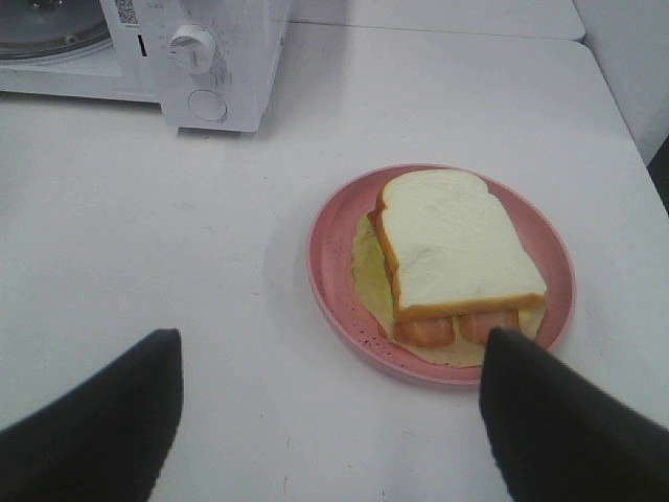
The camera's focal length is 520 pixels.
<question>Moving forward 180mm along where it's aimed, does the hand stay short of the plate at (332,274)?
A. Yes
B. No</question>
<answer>A.</answer>
